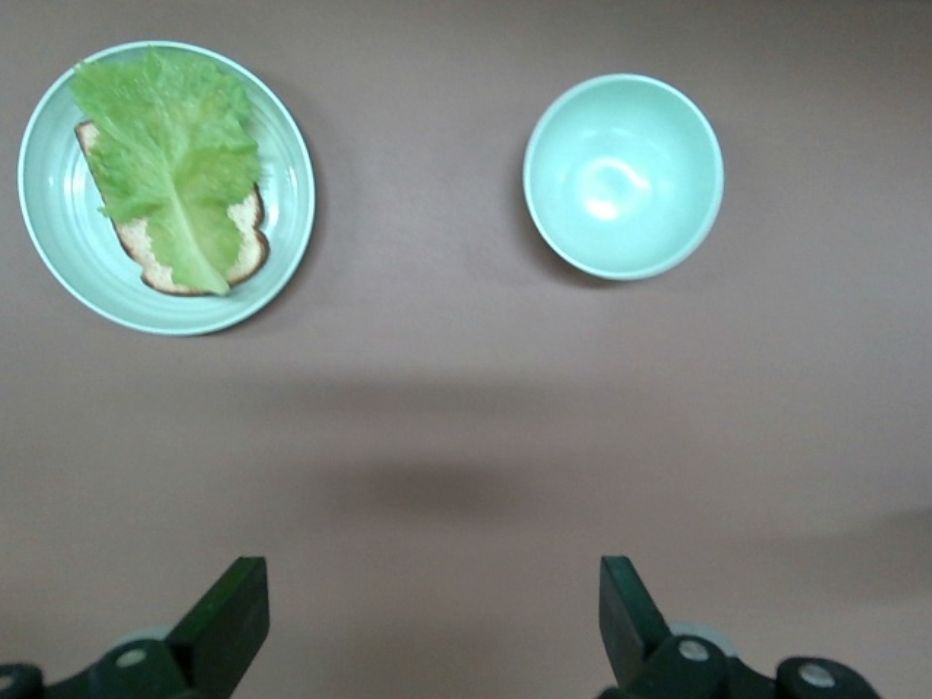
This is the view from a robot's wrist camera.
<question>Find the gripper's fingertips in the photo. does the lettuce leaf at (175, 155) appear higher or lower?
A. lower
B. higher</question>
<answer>B.</answer>
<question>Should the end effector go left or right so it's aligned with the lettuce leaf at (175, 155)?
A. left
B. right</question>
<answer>A.</answer>
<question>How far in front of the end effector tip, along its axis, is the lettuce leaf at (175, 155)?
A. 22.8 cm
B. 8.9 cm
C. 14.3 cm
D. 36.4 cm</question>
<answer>A.</answer>
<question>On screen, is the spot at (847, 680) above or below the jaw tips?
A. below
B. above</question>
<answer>A.</answer>
